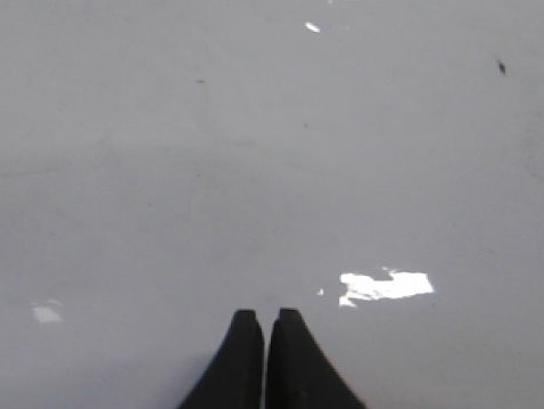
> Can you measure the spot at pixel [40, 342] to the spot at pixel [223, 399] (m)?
0.085
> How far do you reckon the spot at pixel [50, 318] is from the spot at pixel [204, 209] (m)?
0.049
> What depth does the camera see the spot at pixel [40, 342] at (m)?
0.146
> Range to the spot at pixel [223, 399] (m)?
0.080
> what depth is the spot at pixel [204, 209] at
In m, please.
0.147
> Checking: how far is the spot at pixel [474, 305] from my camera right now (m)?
0.142
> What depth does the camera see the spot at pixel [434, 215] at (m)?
0.144
